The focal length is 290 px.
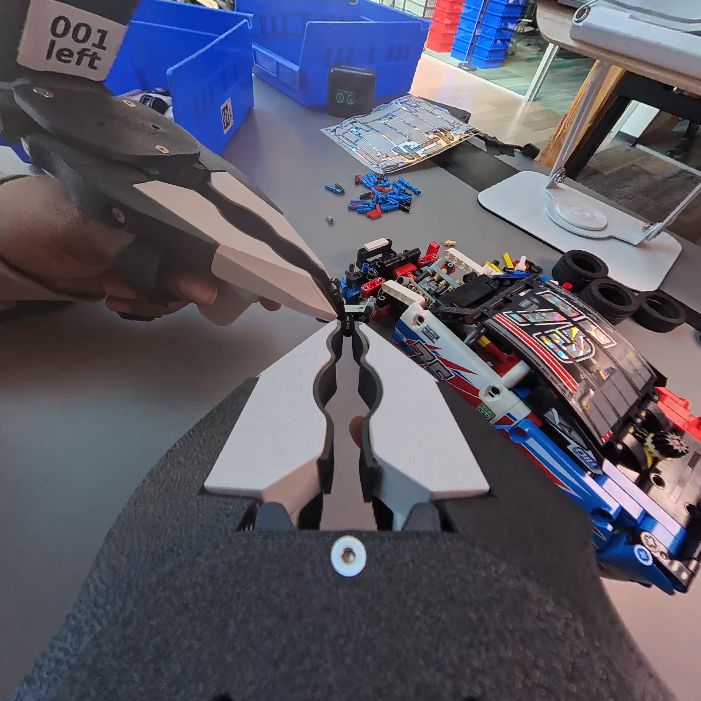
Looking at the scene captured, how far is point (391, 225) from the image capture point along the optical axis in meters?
0.335

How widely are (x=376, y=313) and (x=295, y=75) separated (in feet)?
1.570

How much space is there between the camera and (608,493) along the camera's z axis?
0.142m

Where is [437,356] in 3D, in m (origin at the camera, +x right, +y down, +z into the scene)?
(0.056, 0.004, 0.191)

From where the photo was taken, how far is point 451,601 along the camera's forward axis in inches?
1.76

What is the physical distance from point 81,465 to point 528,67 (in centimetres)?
588.8

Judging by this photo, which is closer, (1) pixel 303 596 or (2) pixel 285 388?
(1) pixel 303 596

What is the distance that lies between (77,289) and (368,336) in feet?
0.591

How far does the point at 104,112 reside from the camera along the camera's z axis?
134 mm

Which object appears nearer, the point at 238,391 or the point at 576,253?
the point at 238,391

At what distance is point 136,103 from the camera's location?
0.157 metres

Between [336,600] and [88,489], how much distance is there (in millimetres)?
186

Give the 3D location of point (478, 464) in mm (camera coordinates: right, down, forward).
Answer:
(30, 27, 69)

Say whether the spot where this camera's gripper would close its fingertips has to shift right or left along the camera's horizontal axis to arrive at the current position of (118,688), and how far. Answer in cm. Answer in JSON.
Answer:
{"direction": "left", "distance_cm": 2.9}

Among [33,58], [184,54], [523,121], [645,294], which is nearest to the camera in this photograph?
[33,58]

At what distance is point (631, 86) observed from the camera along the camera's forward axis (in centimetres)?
116.5

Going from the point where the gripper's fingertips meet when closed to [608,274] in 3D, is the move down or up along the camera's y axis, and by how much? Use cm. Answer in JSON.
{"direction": "up", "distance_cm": 6.8}

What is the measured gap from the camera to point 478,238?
1.111 feet

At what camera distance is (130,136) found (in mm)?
134

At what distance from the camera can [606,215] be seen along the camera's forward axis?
0.391 meters

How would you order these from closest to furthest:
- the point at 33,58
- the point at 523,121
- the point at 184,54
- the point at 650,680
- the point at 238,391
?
the point at 650,680 < the point at 238,391 < the point at 33,58 < the point at 184,54 < the point at 523,121

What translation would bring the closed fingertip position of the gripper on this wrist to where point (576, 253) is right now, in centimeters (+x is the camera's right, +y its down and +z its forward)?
(23.3, -8.6, 15.1)

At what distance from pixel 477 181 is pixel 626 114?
3.680 meters

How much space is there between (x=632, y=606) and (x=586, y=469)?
8.3 cm

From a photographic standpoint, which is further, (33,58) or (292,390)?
(33,58)

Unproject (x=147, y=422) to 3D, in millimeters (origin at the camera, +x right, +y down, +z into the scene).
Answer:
(-127, 45, 184)

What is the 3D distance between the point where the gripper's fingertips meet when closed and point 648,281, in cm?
36.9
